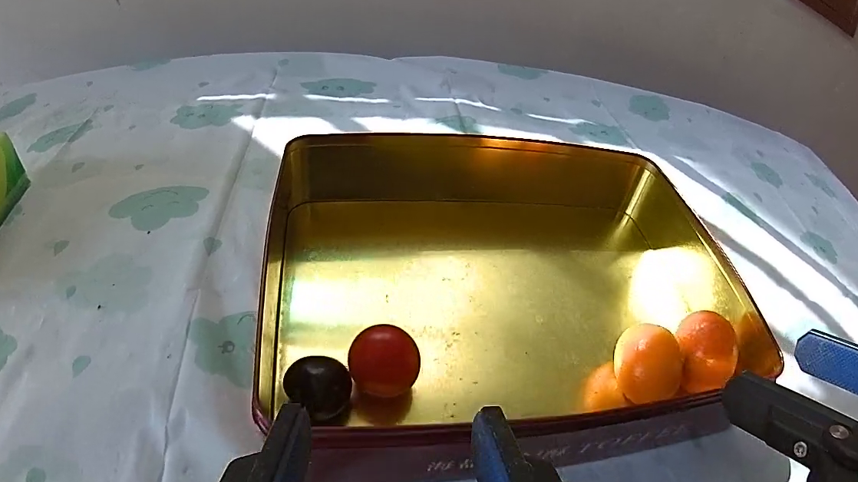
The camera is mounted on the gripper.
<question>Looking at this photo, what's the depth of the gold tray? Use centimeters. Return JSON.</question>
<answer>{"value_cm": 26.9}</answer>
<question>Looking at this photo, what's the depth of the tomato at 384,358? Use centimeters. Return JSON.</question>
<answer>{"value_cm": 18.7}</answer>
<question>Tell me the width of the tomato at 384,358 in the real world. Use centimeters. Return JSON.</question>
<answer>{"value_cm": 3.0}</answer>
